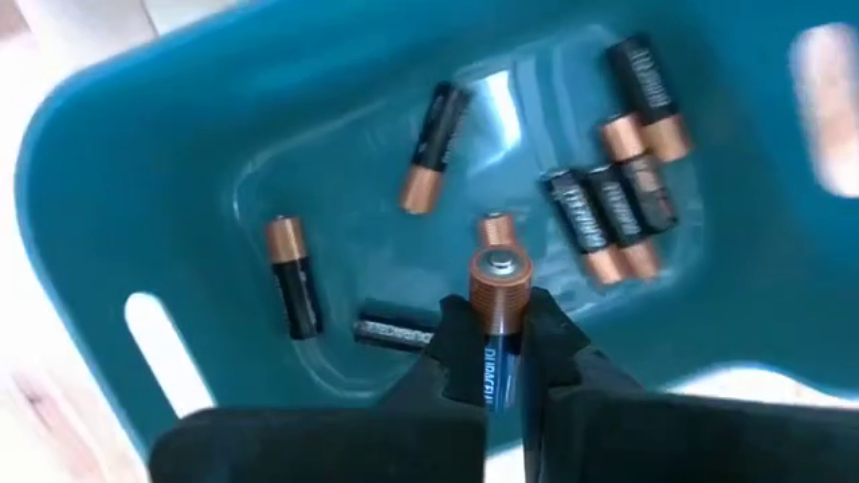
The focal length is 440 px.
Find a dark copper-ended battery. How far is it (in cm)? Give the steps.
Position in the image: (571, 196)
Endpoints: (559, 170), (613, 283)
Apparent span = sqrt((613 - 559)**2 + (283 - 170)**2) = 125 px
True span ~ 4.9 cm
Depth = focal length * true span / apparent span = 440 * 4.9 / 125 = 17.2 cm
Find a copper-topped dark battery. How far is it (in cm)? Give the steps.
Position in the image: (287, 248)
Endpoints: (280, 217), (307, 337)
Apparent span = sqrt((307 - 280)**2 + (337 - 217)**2) = 123 px
True span ~ 4.9 cm
Depth = focal length * true span / apparent span = 440 * 4.9 / 123 = 17.5 cm
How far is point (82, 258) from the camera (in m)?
0.104
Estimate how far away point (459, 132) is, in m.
0.172
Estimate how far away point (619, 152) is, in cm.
16.8
